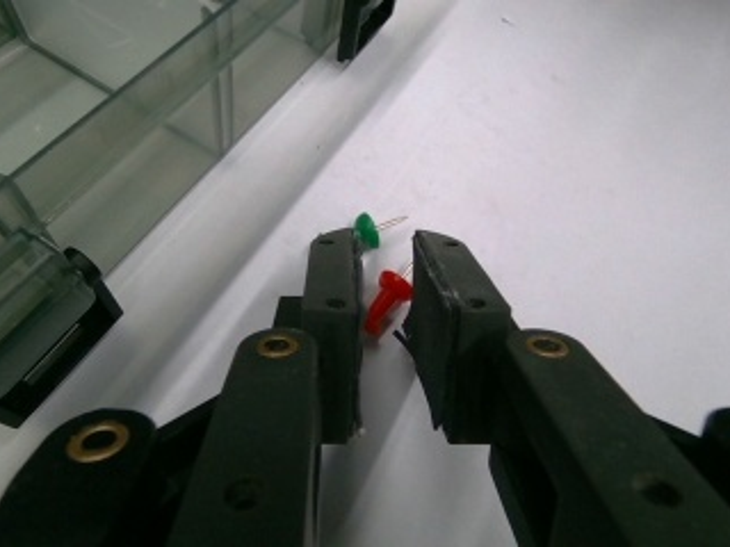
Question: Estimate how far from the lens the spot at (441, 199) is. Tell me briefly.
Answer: 13.3 cm from the camera.

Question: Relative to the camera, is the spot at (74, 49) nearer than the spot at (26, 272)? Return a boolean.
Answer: false

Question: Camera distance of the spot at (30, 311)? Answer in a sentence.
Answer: It's roughly 7.2 cm from the lens.

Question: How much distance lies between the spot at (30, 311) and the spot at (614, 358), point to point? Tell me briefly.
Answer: roughly 12.3 cm

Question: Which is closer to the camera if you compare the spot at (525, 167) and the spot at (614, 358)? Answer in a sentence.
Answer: It looks like the spot at (614, 358) is nearer.

